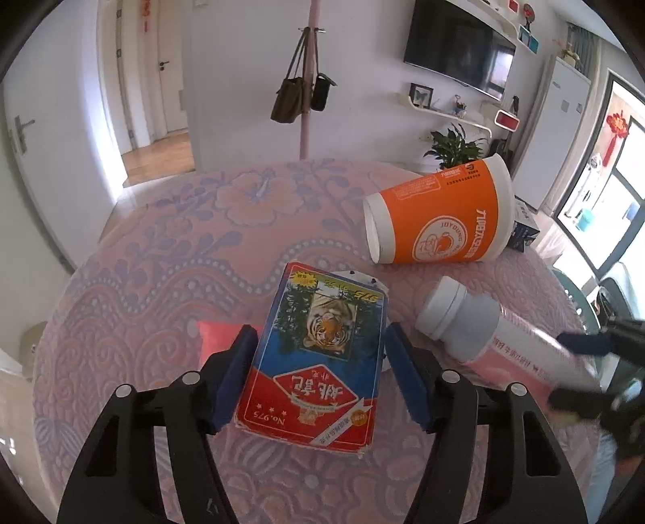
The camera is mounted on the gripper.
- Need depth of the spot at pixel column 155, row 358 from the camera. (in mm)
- 131 millimetres
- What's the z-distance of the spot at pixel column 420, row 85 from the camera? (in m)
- 1.295 metres
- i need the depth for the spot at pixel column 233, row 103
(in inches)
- 46.3 inches
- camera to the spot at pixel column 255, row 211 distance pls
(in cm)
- 22.2 centimetres
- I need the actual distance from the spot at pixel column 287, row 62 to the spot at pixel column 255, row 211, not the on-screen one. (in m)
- 1.396 metres
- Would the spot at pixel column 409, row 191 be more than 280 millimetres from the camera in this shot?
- nope
